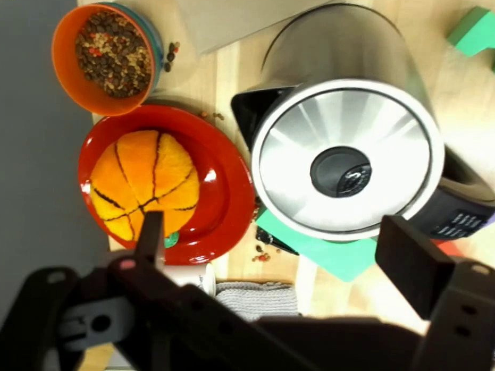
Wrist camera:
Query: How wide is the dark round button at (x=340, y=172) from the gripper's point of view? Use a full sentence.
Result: To grasp the dark round button at (x=340, y=172), the gripper must open about 3.7 centimetres.
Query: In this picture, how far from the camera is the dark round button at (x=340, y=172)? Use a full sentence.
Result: From where the picture was taken, the dark round button at (x=340, y=172) is about 25.3 centimetres away.
